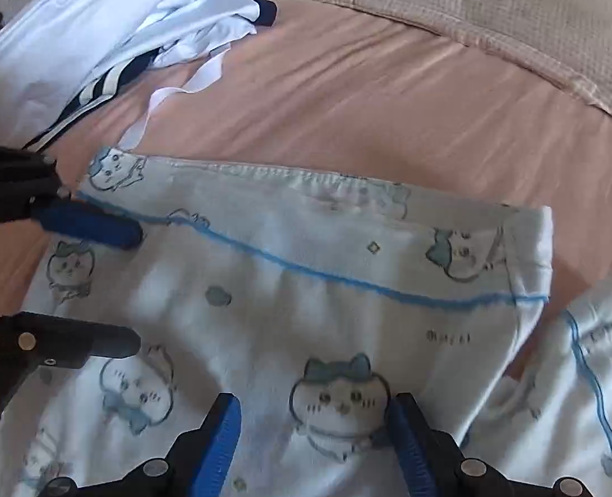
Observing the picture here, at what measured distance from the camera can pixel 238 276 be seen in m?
0.161

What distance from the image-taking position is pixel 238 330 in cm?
14.7

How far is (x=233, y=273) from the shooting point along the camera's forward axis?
0.162 meters

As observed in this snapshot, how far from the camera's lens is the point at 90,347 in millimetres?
113

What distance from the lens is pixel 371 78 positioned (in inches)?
9.59

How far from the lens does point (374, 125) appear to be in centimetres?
21.3
